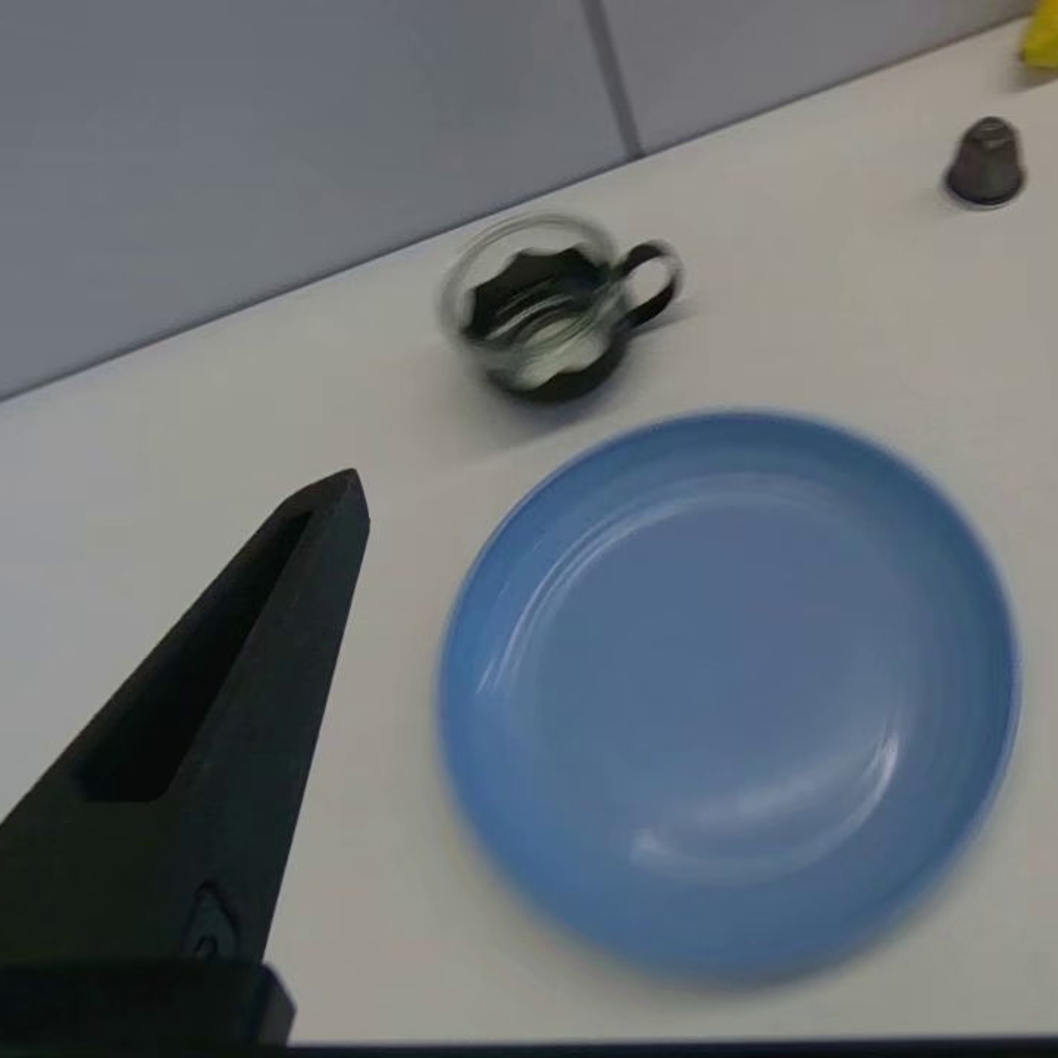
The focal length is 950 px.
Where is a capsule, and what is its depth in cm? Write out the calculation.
Location: (985, 162)
Edge pixels: (956, 148), (1025, 184)
Size in the image = sqrt((1025 - 956)**2 + (184 - 148)**2) = 78 px
Actual size ~ 3.5 cm
Distance from the camera = focal length * actual size / size in the image = 950 * 3.5 / 78 = 42.6 cm
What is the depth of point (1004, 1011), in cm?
28.3
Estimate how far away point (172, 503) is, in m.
0.45
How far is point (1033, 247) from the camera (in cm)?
41.5
